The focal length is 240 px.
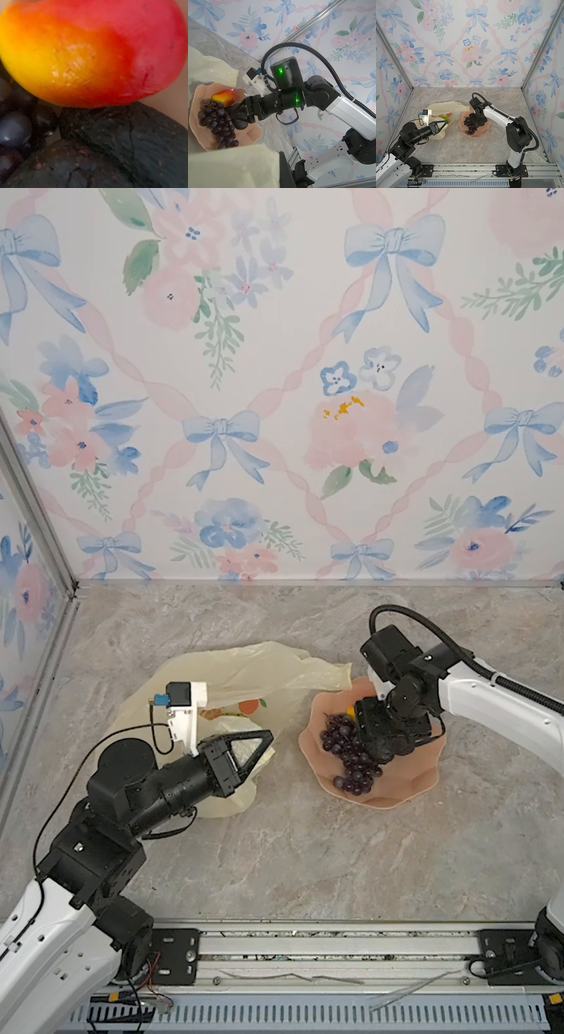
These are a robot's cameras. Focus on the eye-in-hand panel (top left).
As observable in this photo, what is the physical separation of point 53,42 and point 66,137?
5.1 cm

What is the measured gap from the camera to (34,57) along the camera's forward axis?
0.09m

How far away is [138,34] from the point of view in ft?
0.27

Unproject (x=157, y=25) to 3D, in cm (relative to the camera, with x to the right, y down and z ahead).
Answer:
(2.1, -2.2, 8.5)

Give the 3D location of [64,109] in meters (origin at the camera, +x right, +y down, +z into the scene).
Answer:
(-0.017, 0.008, 0.128)

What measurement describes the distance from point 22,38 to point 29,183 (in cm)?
5.4

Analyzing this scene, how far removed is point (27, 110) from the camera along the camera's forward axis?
0.12 metres

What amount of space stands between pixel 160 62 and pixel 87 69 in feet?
0.08

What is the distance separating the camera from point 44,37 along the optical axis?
0.09m

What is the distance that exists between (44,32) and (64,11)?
0.035ft

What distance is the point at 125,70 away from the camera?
85mm

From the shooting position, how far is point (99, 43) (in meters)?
0.08

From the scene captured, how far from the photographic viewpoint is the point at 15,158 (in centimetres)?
10.6

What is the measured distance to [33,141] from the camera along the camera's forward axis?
119mm

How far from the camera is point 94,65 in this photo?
0.09m

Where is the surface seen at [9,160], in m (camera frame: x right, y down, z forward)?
(-0.040, 0.029, 0.104)

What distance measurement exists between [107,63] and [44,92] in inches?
1.25
